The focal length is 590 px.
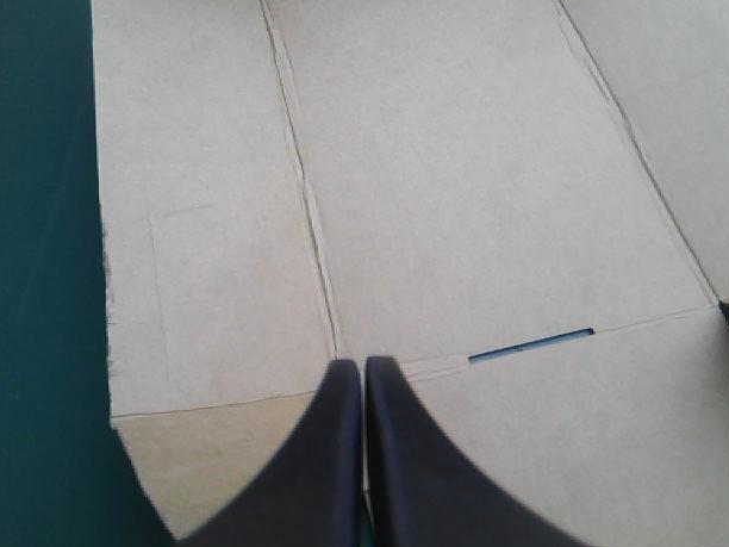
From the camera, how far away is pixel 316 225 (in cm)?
29.7

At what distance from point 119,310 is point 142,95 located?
124mm

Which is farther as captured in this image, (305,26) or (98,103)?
(305,26)

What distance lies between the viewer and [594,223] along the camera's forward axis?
11.42 inches

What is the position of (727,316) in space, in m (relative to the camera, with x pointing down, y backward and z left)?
(0.019, -0.268, -0.161)

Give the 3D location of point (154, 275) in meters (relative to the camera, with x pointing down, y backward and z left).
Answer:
(0.001, -0.255, 0.091)

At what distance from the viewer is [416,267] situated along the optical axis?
11.26 inches

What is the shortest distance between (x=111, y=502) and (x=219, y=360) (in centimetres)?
7.4

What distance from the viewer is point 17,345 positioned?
281 mm

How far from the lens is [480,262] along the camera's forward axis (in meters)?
0.285

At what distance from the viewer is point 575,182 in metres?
0.300

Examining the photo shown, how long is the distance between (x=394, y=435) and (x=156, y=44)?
12.25 inches

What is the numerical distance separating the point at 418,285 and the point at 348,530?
0.722 feet

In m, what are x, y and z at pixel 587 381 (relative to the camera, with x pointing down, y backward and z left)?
(0.047, -0.261, -0.097)

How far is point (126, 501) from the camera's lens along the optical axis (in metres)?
0.251

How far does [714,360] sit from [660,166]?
100 mm

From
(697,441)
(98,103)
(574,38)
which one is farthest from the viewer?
(574,38)

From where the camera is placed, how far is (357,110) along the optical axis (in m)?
0.324

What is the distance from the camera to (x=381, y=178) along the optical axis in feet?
1.006

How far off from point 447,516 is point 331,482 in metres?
0.016

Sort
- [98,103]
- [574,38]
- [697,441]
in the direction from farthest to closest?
[574,38], [98,103], [697,441]

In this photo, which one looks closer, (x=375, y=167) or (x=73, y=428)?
(x=73, y=428)
